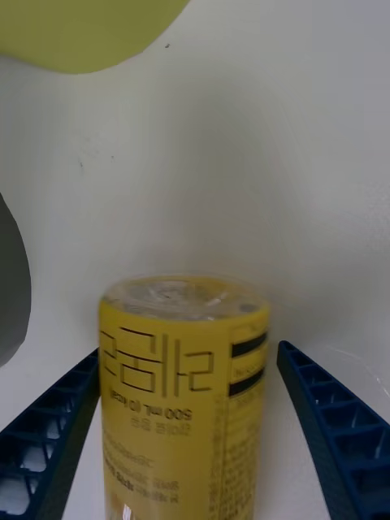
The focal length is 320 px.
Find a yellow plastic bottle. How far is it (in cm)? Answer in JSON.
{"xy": [183, 391], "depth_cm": 9.4}
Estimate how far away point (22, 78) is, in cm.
17.9
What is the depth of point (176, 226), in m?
0.155
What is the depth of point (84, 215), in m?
0.176
